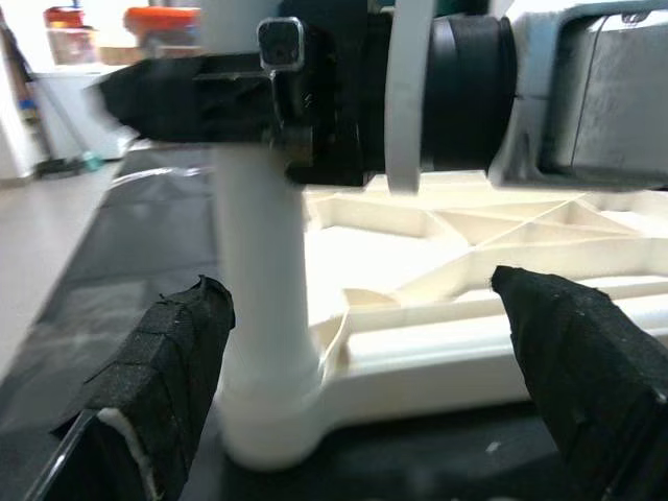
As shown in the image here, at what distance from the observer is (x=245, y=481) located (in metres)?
0.19

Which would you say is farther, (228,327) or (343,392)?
(343,392)

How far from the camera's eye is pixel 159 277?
0.36 m

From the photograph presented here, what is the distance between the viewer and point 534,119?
108 mm

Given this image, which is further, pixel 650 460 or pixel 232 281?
pixel 232 281

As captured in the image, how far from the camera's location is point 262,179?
148 mm

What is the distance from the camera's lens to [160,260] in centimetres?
39.4

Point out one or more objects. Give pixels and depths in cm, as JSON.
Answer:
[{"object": "leg", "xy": [262, 314], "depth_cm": 17.5}]

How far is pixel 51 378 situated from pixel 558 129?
28.5 cm

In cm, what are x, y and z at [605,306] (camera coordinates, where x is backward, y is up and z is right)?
(-7.5, -1.0, 4.7)

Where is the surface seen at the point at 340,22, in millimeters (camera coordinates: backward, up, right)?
(-109, 58, 1)

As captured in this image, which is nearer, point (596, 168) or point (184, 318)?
point (184, 318)

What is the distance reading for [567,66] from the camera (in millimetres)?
99

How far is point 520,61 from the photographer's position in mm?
106

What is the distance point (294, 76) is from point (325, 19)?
0.02m

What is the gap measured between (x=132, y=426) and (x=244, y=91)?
0.09 meters

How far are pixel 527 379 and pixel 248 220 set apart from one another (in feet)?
0.35

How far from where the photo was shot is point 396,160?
4.60 inches
